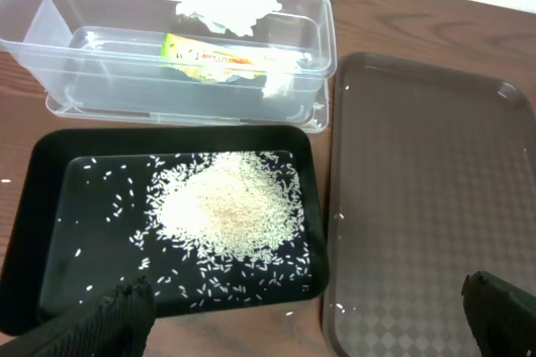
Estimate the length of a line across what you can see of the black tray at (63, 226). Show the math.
Real size ≈ 18.8 cm
Opposite edges: (140, 128), (163, 316)
Size in the image = √((163 − 140)² + (316 − 128)²) = 189 px
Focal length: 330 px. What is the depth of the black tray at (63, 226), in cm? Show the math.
Depth = focal length × real size ÷ size in the image = 330 × 18.8 ÷ 189 = 32.8 cm
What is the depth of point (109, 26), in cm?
41.2
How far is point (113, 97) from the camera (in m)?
0.352
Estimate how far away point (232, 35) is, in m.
0.442
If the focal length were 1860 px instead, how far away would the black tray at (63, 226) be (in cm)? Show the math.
Depth = focal length × real size ÷ size in the image = 1860 × 18.8 ÷ 189 = 185.0 cm
